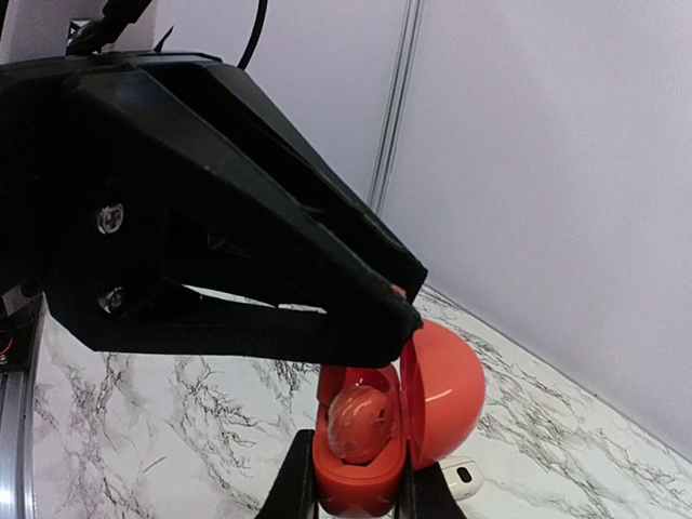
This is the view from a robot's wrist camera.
Give the 3D distance separating point (184, 291) and point (584, 484). Use a full sentence. Answer: The Euclidean distance from point (184, 291) to point (584, 484) measures 467 millimeters.
Tell me if point (243, 32) is nearer to the camera than 1000 millimeters. Answer: Yes.
Nearer to camera: point (522, 199), or point (584, 484)? Use a full sentence. Answer: Of the two, point (522, 199) and point (584, 484), the one nearest the camera is point (584, 484).
As seen in the photo, which lies farther from the camera: point (184, 291) or point (535, 78)? Use a full sentence. Answer: Of the pair point (184, 291) and point (535, 78), the one farther out is point (535, 78).
Am I right that point (393, 223) is closer to the camera than point (490, 106), or not? Answer: No.
I need the actual distance from point (522, 199) to point (243, 32), not the on-screen one. Use a full sentence. Answer: In the real scene, point (522, 199) and point (243, 32) are separated by 711 millimeters, point to point.
